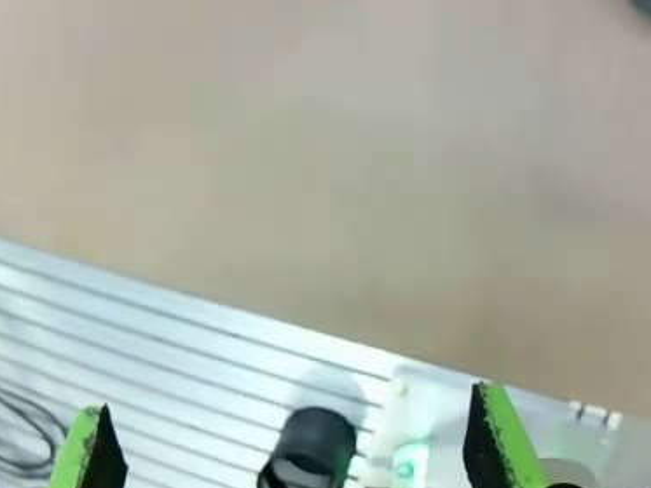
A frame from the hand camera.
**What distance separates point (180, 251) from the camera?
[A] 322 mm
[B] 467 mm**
B

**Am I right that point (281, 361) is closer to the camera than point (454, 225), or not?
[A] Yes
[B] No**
B

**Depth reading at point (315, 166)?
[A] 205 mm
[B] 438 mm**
B

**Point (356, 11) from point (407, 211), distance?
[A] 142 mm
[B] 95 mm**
A

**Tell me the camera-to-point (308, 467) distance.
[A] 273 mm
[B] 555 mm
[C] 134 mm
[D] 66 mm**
B

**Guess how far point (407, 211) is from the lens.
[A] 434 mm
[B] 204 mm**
A

